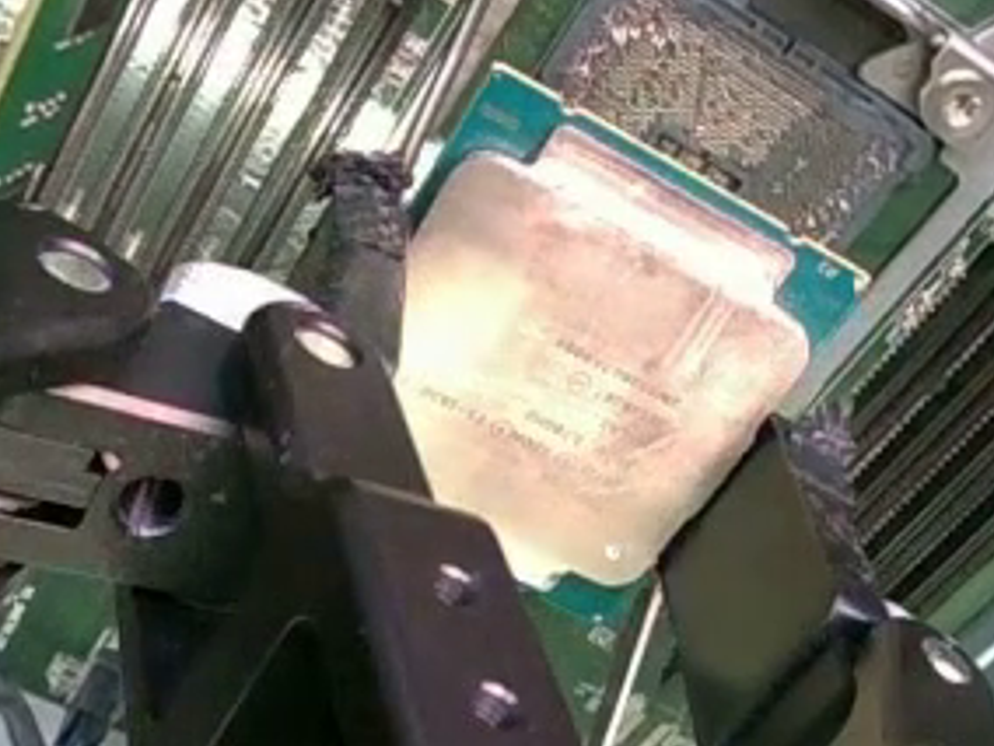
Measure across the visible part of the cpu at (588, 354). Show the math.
Real span ≈ 4.3 cm
Endpoints: (411, 234), (738, 456)
Span in the image = √((738 − 411)² + (456 − 234)²) = 395 px
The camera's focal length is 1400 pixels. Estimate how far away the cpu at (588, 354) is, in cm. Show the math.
Depth = focal length × real span ÷ span in the image = 1400 × 4.3 ÷ 395 = 15.2 cm
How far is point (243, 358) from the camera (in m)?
0.112
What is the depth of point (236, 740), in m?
0.091
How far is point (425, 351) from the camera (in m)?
0.142
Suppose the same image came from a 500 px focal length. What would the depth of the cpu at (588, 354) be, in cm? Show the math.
Depth = focal length × real span ÷ span in the image = 500 × 4.3 ÷ 395 = 5.4 cm
